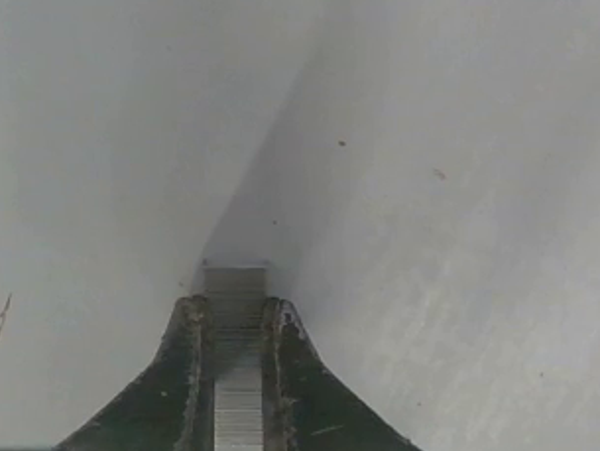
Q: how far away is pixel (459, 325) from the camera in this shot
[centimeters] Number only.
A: 14.9
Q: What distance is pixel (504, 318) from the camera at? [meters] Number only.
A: 0.149
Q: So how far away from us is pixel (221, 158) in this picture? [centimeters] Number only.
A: 14.3
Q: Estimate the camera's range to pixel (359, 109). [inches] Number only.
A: 5.6
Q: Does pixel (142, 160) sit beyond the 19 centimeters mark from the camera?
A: No.
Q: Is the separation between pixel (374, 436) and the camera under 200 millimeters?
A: Yes.
